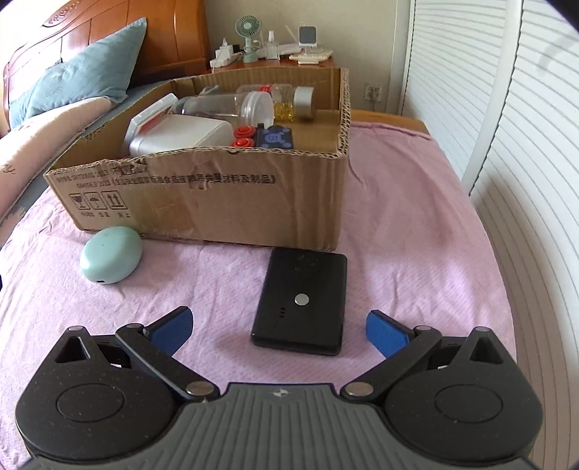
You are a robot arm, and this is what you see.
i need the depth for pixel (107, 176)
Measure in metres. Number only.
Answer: 0.157
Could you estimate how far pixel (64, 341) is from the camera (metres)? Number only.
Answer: 0.065
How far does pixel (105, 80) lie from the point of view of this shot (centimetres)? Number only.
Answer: 70.2
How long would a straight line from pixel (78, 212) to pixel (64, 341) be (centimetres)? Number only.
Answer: 18.6
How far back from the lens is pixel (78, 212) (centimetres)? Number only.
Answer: 19.7
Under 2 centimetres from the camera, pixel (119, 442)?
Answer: No.
